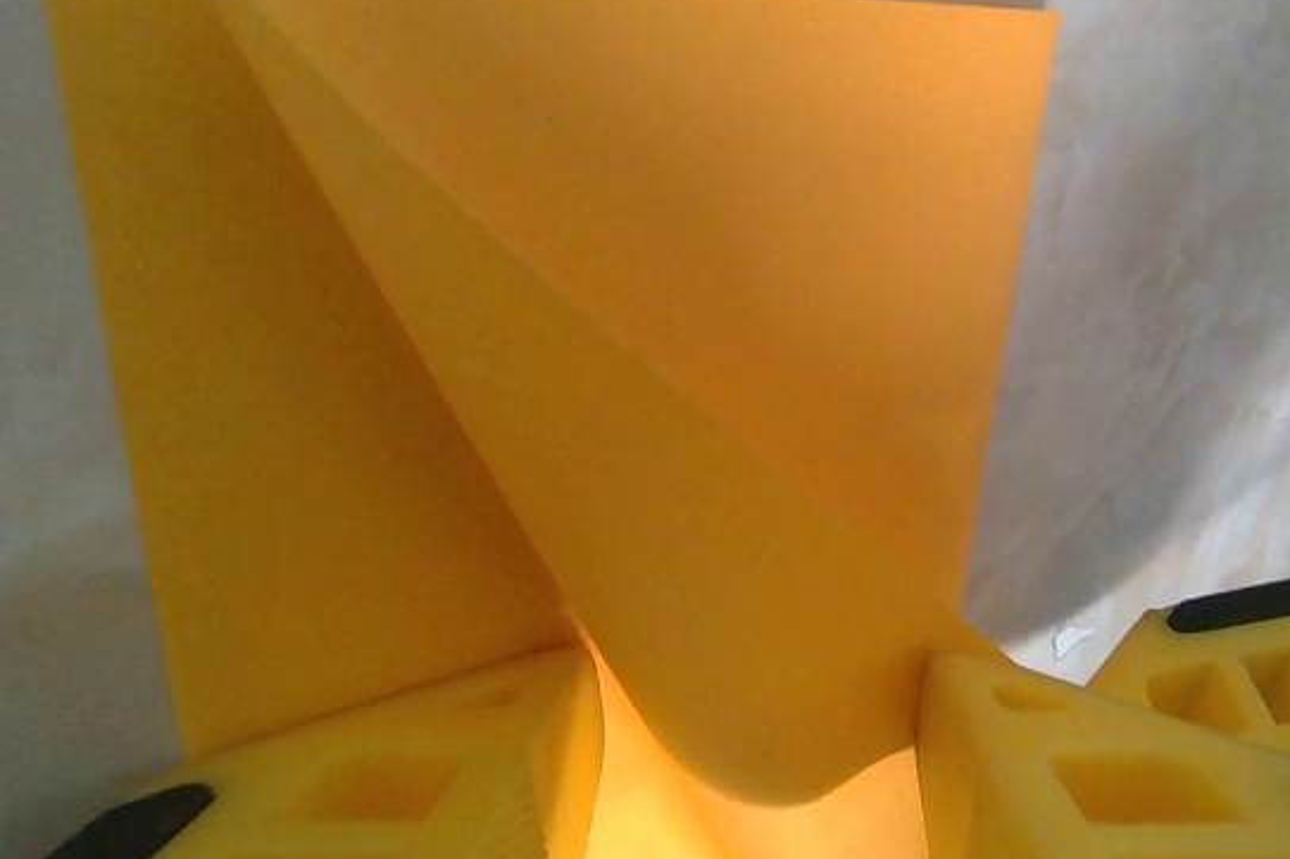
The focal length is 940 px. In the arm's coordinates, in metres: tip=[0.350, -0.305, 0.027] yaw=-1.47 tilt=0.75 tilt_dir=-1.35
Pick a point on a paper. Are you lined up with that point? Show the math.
Paper: pixel (715, 322)
Spot straight below the gripper: (754, 694)
Offset right in the image ≈ 0.003 m
Offset up in the image ≈ 0.036 m
Image right, in the arm's axes = (cos(yaw), sin(yaw)) = (cos(-1.47), sin(-1.47)) = (0.101, -0.995)
Image up, in the arm's axes = (-sin(yaw), cos(yaw)) = (0.995, 0.101)
Move = offset right × image right + offset up × image up = 0.003 × (0.101, -0.995) + 0.036 × (0.995, 0.101) = (0.036, 0.001) m
New position = tip + move = (0.350, -0.305) + (0.036, 0.001) = (0.386, -0.304) m
Distance to move = √(0.036² + 0.001²) = 0.036 m
Lined up (within 0.02 m)? 0.036 ≥ 0.02, so no
